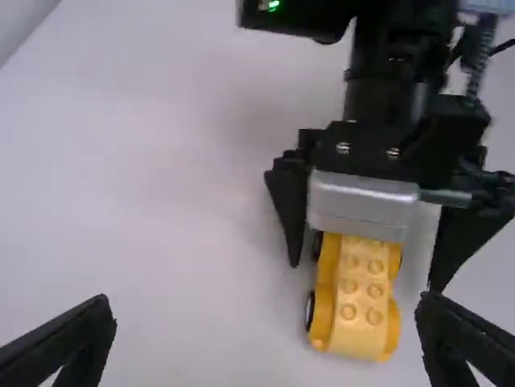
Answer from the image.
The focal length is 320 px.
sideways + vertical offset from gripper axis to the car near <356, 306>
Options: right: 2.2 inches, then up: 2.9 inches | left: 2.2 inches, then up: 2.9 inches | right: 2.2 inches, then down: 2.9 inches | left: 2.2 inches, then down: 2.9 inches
right: 2.2 inches, then down: 2.9 inches
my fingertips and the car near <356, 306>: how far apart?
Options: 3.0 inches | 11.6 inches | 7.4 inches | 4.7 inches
4.7 inches
